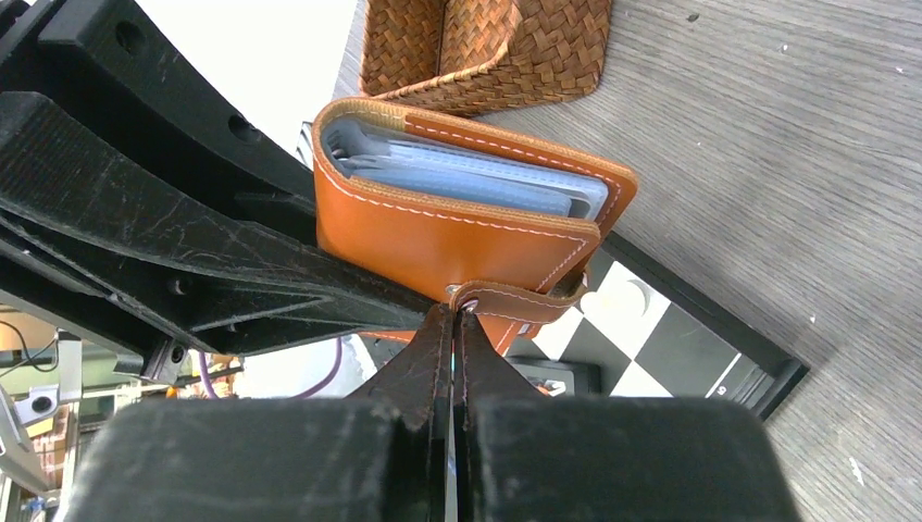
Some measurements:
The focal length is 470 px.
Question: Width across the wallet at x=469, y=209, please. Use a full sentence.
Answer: A grasp on the wallet at x=469, y=209 requires a jaw opening of about 7.9 centimetres.

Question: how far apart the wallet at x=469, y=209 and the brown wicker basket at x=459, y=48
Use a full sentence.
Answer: The 3D distance between the wallet at x=469, y=209 and the brown wicker basket at x=459, y=48 comes to 34.7 centimetres.

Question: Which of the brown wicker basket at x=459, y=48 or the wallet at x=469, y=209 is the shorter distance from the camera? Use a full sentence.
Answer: Looking at the brown wicker basket at x=459, y=48 and the wallet at x=469, y=209, what sits nearer the lens is the wallet.

